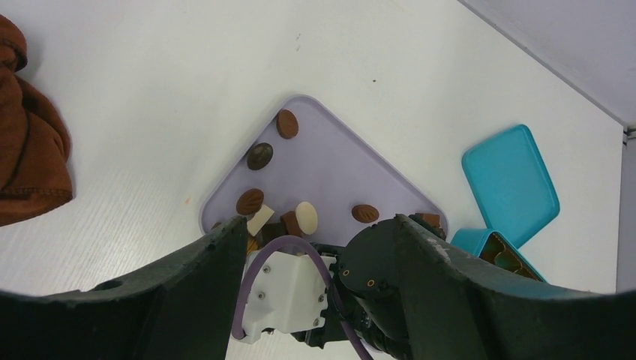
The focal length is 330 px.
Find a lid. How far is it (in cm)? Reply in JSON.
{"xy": [511, 183], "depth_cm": 56.7}
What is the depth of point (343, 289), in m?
0.265
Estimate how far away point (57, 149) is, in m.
0.299
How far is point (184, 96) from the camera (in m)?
0.370
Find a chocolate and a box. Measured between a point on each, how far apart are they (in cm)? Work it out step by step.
Chocolate: pixel (259, 156), depth ~ 37.5 cm
Box: pixel (487, 247), depth ~ 46.9 cm
Gap in the image plane ~ 33.6 cm
Depth gap = 46.9 - 37.5 = 9.4 cm
Total distance = sqrt(gap in the image plane**2 + depth gap**2) = sqrt(33.6**2 + 9.4**2) = 34.9 cm
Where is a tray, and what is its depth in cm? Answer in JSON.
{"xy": [330, 169], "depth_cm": 43.1}
